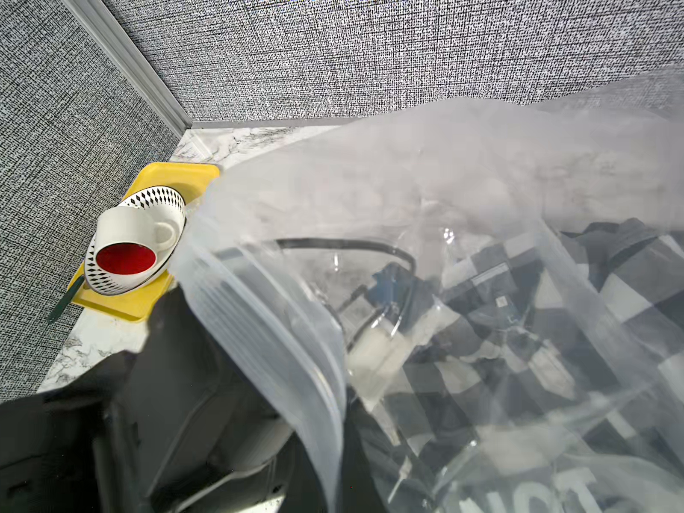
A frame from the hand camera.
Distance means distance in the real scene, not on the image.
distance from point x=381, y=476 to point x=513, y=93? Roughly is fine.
544 mm
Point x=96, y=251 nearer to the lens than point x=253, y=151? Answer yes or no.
Yes
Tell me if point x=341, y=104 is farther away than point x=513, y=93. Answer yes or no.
Yes
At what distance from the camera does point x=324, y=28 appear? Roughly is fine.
472 mm
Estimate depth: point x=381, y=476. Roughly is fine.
225 mm
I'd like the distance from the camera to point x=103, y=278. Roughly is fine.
489 mm
